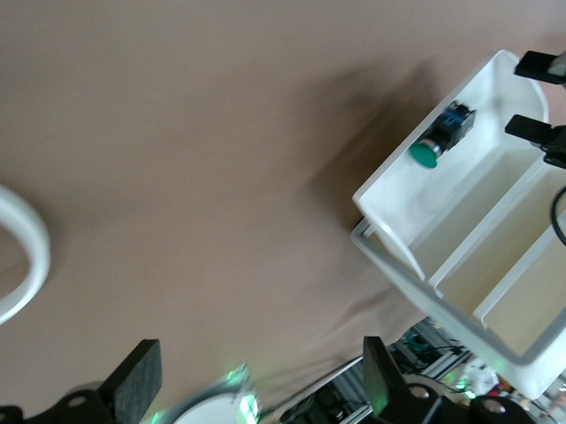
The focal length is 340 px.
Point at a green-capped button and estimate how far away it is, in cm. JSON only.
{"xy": [440, 140], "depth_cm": 38.3}
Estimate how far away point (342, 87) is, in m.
0.409
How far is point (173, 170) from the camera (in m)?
0.352
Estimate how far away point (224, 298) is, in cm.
48.5
